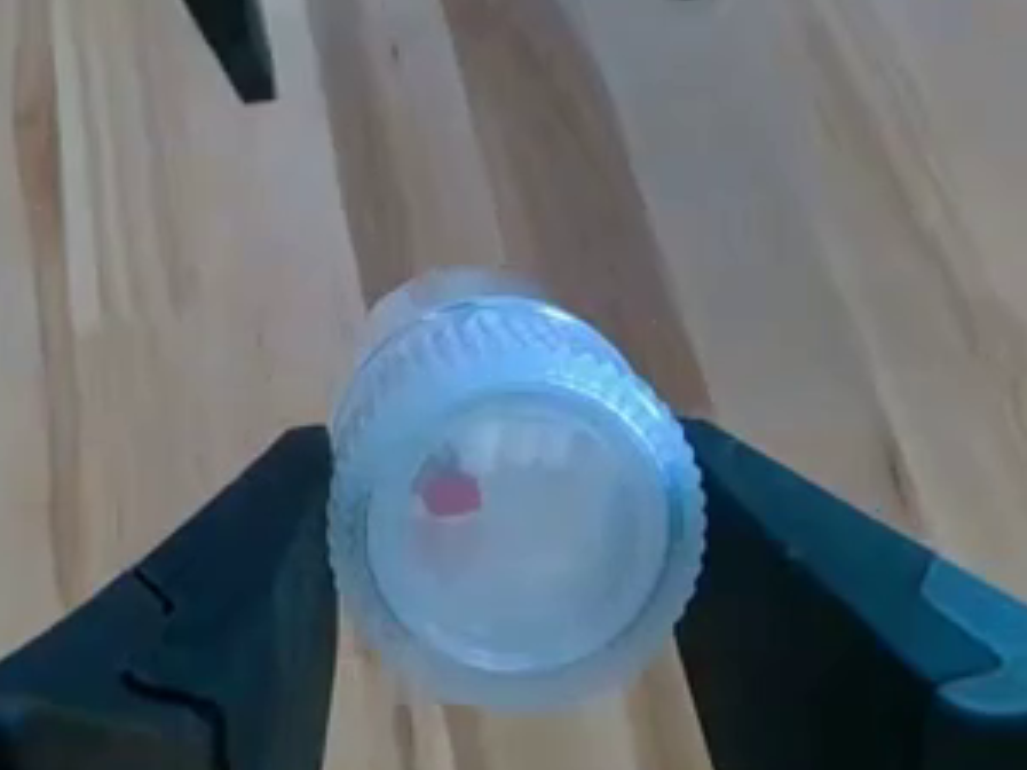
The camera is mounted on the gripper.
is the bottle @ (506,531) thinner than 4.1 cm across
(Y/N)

Y

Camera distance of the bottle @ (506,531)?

9.0 cm

